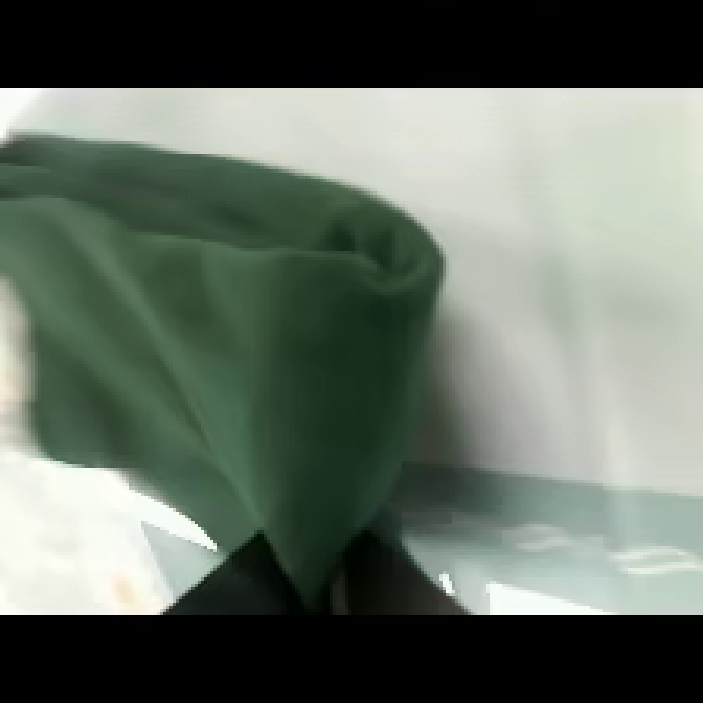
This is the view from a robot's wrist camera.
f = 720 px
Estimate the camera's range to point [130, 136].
roughly 28.9 centimeters
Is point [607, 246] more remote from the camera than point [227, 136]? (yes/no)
no
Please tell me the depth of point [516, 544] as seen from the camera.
roughly 21.5 centimeters
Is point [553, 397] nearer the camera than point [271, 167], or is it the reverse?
point [553, 397]
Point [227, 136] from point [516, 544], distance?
roughly 16.1 centimeters
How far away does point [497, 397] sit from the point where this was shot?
roughly 20.3 centimeters
